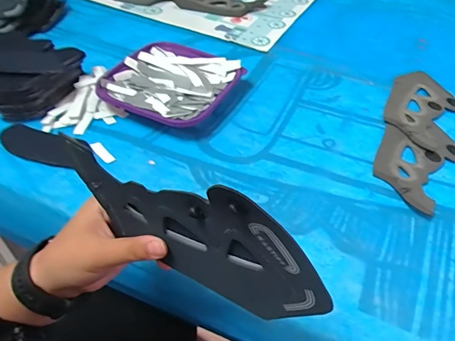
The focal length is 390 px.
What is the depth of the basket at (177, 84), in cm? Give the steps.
Edges: (96, 92), (245, 70)
True size ≈ 24.2 cm
Size in the image = √((245 − 96)² + (92 − 70)²) = 151 px
Distance from the camera = focal length × true size ÷ size in the image = 390 × 24.2 ÷ 151 = 62.5 cm
